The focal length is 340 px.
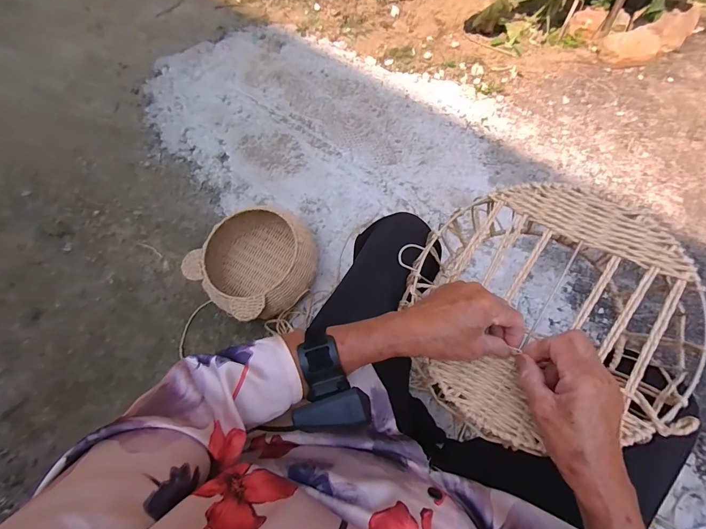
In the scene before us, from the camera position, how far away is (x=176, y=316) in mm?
930

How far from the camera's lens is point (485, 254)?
98.6 centimetres

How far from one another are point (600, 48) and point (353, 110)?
3.353ft

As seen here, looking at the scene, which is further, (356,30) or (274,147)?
(356,30)

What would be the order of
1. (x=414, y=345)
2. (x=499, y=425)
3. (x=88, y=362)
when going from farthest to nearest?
(x=88, y=362) → (x=499, y=425) → (x=414, y=345)

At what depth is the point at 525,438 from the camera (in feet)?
1.113

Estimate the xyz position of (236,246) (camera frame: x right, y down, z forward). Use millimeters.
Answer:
(-342, -52, 1005)

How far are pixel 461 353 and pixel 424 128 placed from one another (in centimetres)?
108.1

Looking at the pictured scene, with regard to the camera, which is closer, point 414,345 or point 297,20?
point 414,345

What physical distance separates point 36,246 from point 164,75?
2.683 feet

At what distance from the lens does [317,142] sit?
120.4 centimetres

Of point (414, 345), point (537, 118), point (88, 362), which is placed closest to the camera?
point (414, 345)

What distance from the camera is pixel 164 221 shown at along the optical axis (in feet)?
3.602

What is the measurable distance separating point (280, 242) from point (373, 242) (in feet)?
1.867

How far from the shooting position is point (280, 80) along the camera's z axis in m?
1.357

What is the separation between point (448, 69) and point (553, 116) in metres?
0.446

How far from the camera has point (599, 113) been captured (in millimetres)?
1231

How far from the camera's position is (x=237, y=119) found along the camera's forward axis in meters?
1.263

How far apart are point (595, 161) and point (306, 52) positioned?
1.186 metres

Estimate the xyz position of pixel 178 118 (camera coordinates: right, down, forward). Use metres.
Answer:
(-0.648, -0.545, 1.278)

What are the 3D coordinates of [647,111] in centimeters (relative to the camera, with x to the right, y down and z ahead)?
(108.9, -56.4, 124.4)

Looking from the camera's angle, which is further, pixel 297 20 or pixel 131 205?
pixel 297 20

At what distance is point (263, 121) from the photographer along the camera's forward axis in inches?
49.63
